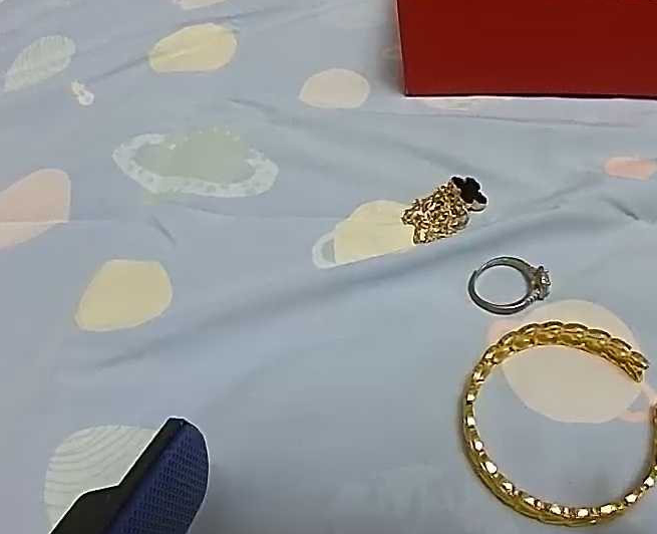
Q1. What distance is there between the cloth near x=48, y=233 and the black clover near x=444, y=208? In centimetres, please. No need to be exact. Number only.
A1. 15

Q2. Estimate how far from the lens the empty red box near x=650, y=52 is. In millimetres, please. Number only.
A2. 212

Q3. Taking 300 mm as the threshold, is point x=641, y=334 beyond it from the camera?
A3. No

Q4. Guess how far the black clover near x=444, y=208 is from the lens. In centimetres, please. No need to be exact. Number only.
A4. 21

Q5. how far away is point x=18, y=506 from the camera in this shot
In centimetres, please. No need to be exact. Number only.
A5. 16

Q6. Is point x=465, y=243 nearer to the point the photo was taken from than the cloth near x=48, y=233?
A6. Yes

